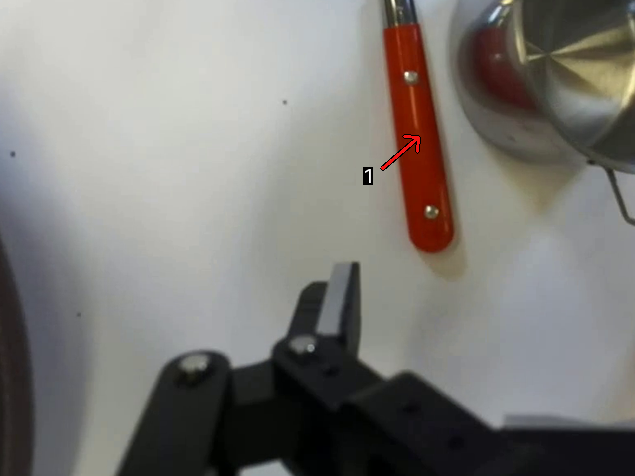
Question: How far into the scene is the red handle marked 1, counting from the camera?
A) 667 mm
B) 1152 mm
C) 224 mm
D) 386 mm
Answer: C

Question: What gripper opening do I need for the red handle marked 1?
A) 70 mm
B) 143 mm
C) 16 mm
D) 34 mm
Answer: C

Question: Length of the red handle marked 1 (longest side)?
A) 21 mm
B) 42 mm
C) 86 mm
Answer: C

